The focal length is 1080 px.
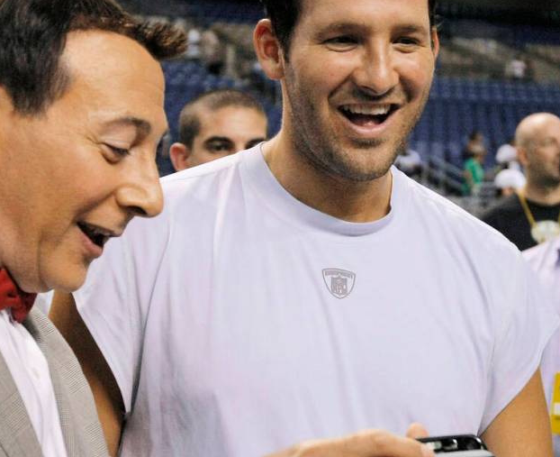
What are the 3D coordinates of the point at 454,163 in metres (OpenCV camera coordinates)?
(2.10, -0.78, 13.17)

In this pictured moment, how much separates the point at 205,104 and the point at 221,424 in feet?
8.11

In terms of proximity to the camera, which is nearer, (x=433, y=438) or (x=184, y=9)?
(x=433, y=438)

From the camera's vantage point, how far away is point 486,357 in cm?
158

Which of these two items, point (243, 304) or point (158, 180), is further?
point (243, 304)

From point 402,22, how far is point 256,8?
2044cm

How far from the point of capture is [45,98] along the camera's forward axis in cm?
112

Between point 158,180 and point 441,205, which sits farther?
point 441,205

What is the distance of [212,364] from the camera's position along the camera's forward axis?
147cm

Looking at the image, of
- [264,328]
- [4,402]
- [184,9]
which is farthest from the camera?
[184,9]

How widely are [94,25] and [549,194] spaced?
12.3 feet

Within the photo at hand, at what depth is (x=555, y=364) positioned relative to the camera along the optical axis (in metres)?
3.39

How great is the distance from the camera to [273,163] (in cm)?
165

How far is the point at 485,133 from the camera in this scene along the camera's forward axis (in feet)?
49.7

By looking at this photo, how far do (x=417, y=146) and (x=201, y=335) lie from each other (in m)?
12.0

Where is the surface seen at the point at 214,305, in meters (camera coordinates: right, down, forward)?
(-0.09, 0.11, 1.50)

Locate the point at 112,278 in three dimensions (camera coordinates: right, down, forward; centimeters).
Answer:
(-24, 7, 153)

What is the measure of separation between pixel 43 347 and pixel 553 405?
2.33 m

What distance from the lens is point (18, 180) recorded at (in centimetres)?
112

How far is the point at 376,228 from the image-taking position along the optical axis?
62.9 inches

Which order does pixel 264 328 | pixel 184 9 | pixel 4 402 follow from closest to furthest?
1. pixel 4 402
2. pixel 264 328
3. pixel 184 9

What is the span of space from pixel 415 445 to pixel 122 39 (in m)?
0.54

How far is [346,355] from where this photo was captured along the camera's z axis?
4.88ft
